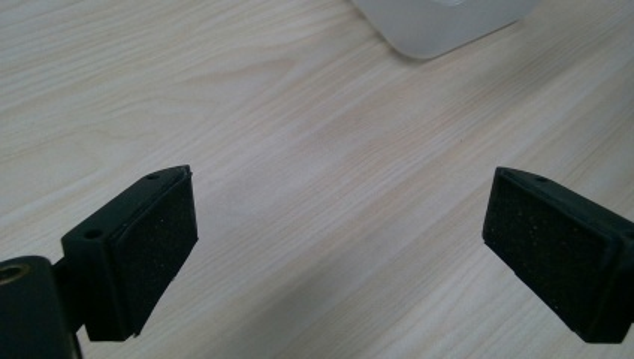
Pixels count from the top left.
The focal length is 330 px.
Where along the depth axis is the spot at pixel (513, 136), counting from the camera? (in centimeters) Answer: approx. 20.2 centimeters
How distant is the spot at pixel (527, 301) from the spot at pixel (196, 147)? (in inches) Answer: approx. 7.3 inches
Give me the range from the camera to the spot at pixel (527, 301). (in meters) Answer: approx. 0.159 meters
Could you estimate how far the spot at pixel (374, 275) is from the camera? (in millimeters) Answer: approx. 156 millimeters
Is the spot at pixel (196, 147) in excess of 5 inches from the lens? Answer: yes
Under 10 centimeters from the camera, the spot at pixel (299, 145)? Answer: no
